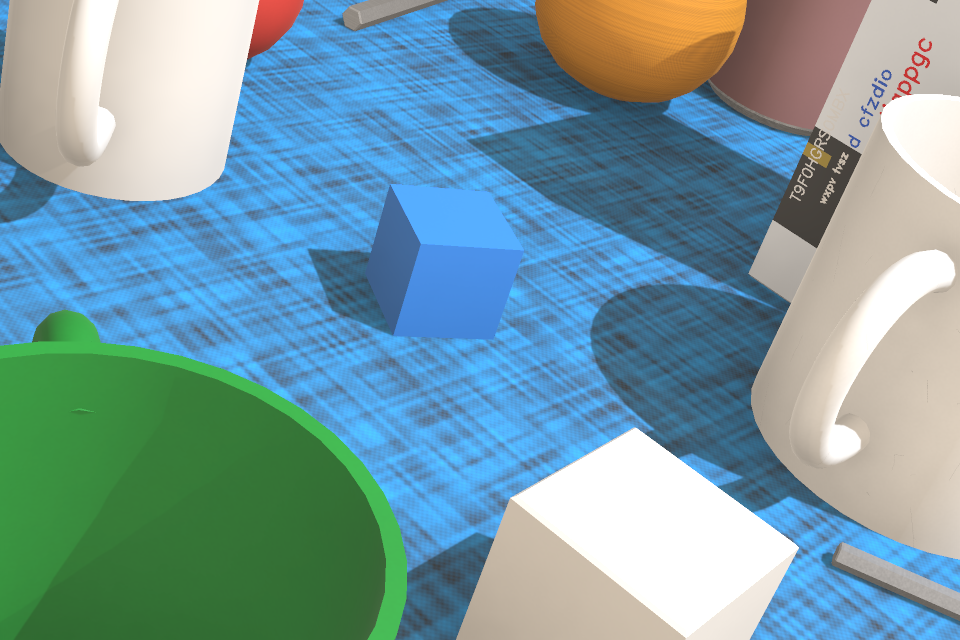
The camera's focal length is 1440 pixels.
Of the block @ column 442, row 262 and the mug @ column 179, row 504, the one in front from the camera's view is the mug.
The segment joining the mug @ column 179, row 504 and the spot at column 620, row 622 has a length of 8.4 centimeters.
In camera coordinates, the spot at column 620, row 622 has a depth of 26.4 centimeters.
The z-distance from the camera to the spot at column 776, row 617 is 33.2 centimeters.
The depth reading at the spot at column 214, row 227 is 40.3 centimeters.
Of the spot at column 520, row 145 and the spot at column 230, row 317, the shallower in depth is the spot at column 230, row 317.
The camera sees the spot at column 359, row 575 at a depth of 20.9 centimeters.
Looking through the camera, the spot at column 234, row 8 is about 38.6 centimeters away.
